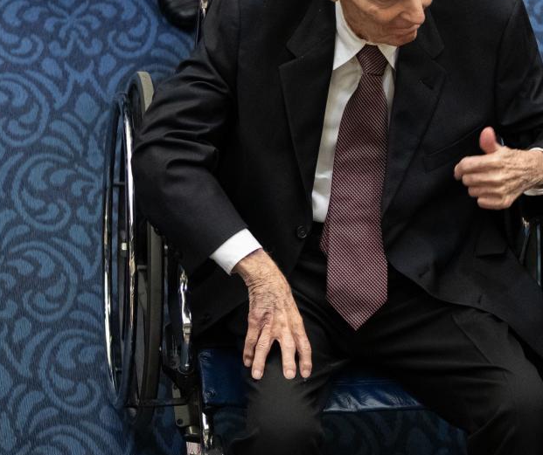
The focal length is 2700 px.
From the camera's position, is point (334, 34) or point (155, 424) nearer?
point (334, 34)

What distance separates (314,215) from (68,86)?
7.37 feet

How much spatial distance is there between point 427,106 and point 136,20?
267cm

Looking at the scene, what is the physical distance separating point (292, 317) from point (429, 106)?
0.52 m

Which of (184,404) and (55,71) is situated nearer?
(184,404)

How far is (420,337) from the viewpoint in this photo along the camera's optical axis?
5218mm

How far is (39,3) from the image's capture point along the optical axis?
302 inches

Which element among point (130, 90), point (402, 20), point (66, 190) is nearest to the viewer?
point (402, 20)

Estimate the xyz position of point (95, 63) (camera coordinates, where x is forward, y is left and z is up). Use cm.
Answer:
(747, 49, 45)

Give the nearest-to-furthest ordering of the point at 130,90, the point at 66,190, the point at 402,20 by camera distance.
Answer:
the point at 402,20
the point at 130,90
the point at 66,190

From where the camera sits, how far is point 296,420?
5004mm

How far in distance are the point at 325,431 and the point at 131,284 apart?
3.25ft

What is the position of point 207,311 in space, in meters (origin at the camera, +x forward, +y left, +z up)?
(5.23, 0.12, -0.16)

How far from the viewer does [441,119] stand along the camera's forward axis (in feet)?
16.8

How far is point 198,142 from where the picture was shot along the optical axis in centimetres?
506

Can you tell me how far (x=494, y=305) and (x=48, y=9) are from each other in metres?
2.75

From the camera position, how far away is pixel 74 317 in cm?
656

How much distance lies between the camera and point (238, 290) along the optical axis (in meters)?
5.17

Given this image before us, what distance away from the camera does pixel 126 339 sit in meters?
5.78

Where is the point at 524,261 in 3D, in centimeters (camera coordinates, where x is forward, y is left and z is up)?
(541, -51, -7)

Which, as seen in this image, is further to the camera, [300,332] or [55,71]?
[55,71]

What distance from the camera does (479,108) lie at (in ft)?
16.9

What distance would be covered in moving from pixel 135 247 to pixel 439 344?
2.23 ft
